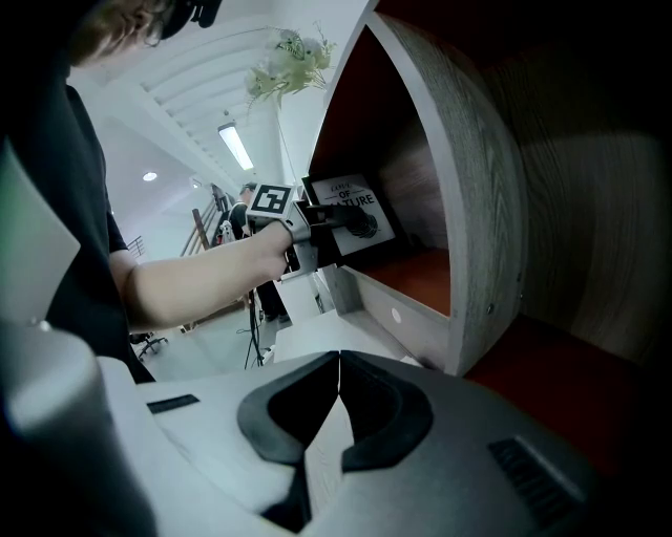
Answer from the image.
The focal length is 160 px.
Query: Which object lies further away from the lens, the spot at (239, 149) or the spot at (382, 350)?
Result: spot at (239, 149)
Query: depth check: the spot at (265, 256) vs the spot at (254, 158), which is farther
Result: spot at (254, 158)
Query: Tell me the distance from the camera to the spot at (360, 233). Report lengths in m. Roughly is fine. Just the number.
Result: 0.29
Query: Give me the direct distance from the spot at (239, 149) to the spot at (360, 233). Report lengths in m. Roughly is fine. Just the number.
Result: 2.46
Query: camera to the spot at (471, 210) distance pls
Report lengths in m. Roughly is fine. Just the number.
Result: 0.06
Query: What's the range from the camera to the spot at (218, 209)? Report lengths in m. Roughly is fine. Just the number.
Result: 4.13
